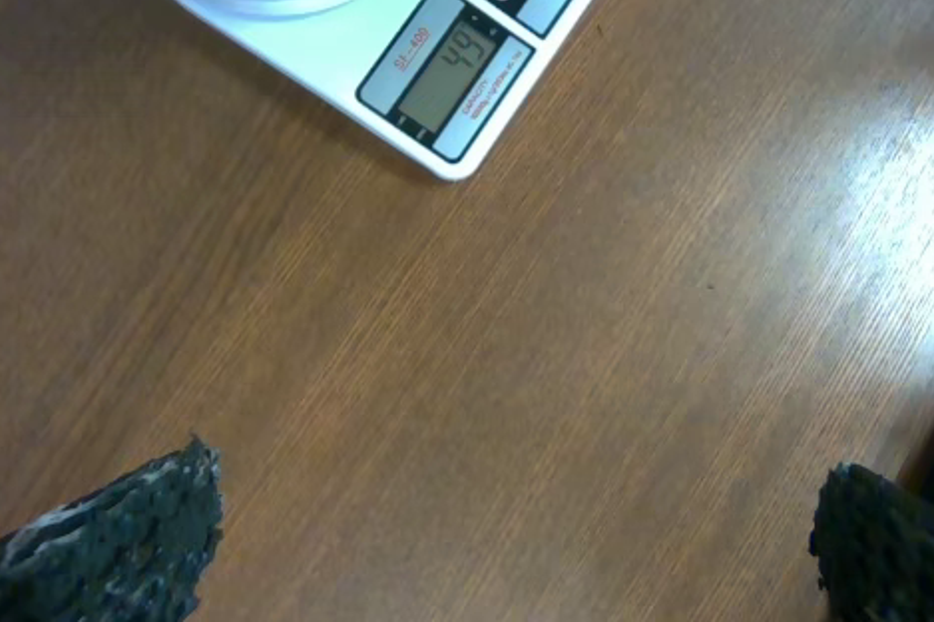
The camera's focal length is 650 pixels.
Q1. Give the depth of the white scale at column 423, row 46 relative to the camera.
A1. 296 mm.

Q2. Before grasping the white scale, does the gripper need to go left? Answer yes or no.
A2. Yes.

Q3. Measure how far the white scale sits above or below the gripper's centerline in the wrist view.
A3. 31 mm up.

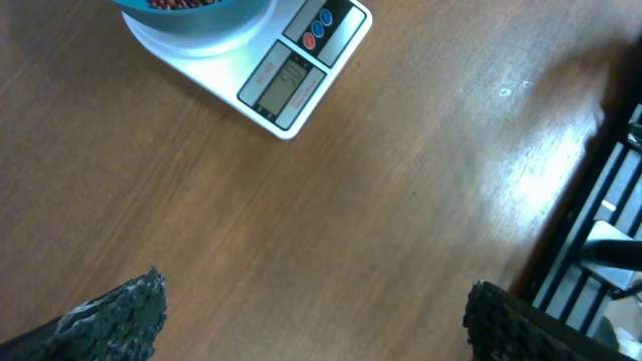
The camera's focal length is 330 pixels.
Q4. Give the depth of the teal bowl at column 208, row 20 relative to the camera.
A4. 236 mm.

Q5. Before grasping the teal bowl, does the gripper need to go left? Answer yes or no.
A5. Yes.

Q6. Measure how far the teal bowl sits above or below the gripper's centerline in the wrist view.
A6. 73 mm up.

